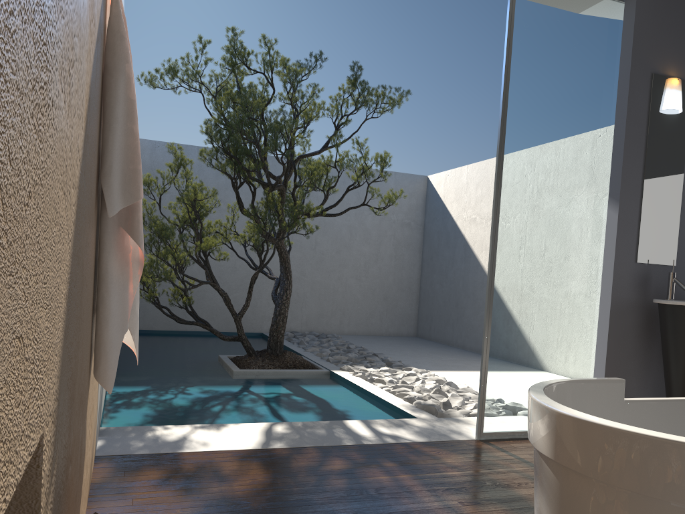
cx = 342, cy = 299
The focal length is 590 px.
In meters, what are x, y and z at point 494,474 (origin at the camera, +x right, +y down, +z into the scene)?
(0.81, 0.93, 3.13)

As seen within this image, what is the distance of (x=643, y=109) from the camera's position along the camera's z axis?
3967 millimetres

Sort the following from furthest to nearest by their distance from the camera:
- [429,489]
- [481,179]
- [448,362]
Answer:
[481,179], [448,362], [429,489]

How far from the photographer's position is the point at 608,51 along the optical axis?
13.1 feet

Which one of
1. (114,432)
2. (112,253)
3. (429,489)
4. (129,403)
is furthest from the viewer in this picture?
(129,403)

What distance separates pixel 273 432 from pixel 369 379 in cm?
210

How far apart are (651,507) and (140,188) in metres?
1.89

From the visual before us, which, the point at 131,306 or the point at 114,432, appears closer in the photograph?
the point at 131,306

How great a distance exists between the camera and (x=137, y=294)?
2.60 m

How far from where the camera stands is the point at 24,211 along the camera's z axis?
2.17ft

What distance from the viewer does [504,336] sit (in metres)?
3.84

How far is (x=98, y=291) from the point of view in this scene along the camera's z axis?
2.16 meters

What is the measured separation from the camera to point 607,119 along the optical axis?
13.2ft

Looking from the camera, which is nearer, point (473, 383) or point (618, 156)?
point (618, 156)

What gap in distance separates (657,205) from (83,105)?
12.6ft

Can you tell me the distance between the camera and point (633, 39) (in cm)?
390

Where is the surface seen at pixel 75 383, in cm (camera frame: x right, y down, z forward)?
(-68, 21, 150)

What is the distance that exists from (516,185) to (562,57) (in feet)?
2.97

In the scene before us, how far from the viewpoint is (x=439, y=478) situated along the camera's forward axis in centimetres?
303

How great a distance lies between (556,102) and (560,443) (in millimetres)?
3040

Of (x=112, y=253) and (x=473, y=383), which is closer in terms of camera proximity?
(x=112, y=253)

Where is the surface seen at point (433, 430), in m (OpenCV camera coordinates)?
(0.61, 0.88, 3.99)

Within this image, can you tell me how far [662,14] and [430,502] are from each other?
3.57 m
